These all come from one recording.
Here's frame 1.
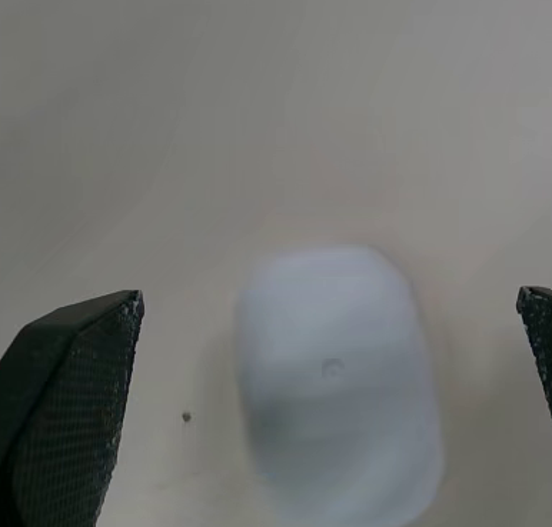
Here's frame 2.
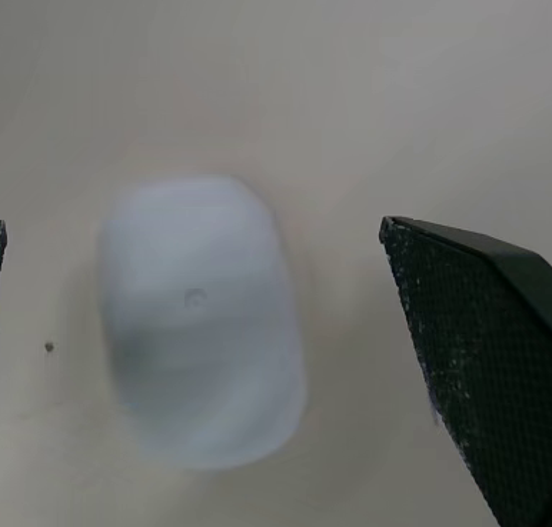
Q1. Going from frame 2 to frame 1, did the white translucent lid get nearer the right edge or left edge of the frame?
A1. Right edge.

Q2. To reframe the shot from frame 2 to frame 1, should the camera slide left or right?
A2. Left.

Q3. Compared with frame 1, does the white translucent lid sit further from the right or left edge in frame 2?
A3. Right.

